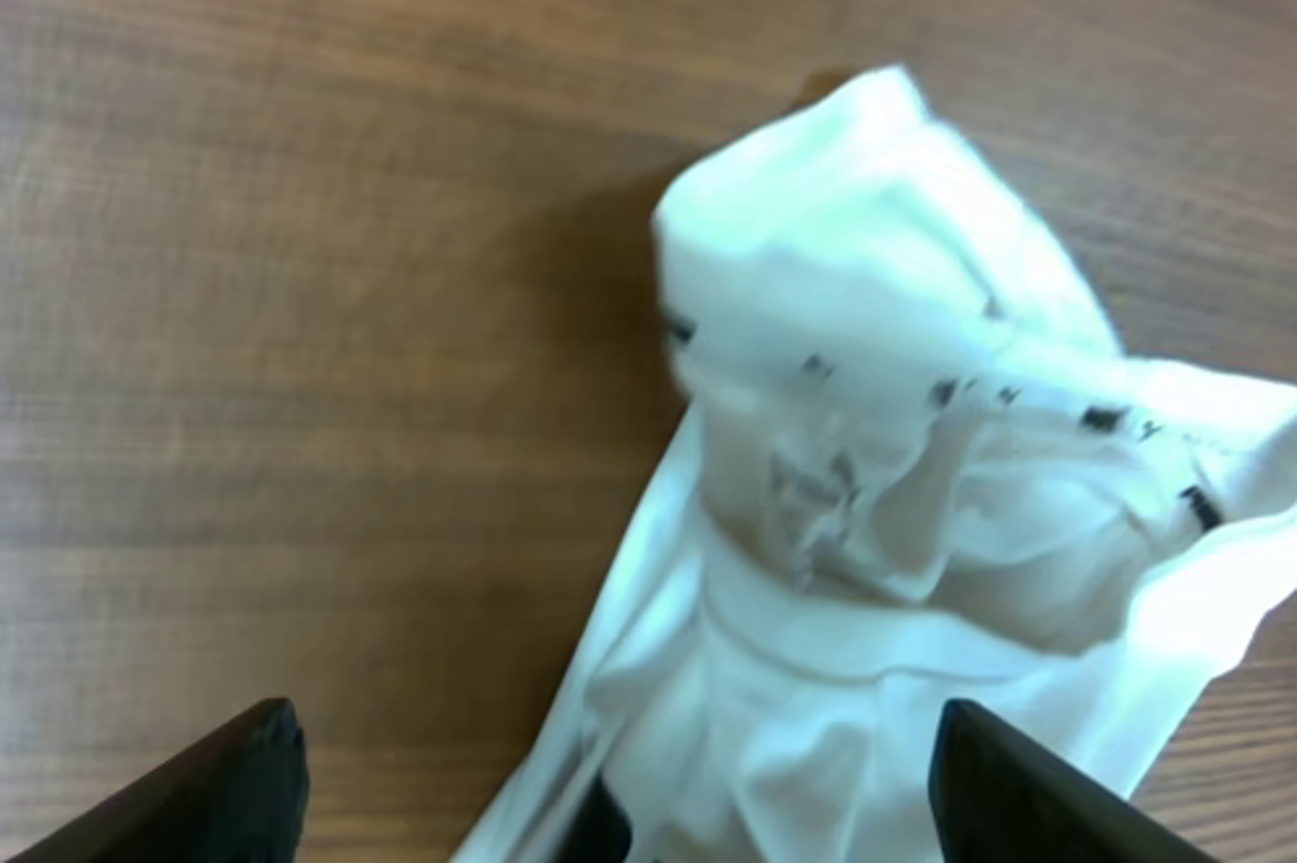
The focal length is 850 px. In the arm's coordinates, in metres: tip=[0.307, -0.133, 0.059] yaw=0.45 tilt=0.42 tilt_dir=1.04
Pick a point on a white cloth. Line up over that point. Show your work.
White cloth: pixel (987, 513)
Where the gripper would land: (487, 536)
Offset right in the picture: about 0.103 m
Offset up in the picture: about -0.001 m
Picture right, in the arm's axes = (cos(yaw), sin(yaw)) = (cos(0.45), sin(0.45)) = (0.900, 0.435)
Picture up, in the arm's axes = (-sin(yaw), cos(yaw)) = (-0.435, 0.900)
Move = offset right * picture right + offset up * picture up = 0.103 * (0.900, 0.435) + (-0.001) * (-0.435, 0.900) = (0.093, 0.044) m
Goal = tip + move = (0.307, -0.133) + (0.093, 0.044) = (0.400, -0.089) m
Length of the move = sqrt(0.093^2 + 0.044^2) = 0.103 m
Lined up before moving (within 0.02 m)? 0.103 >= 0.02, so no
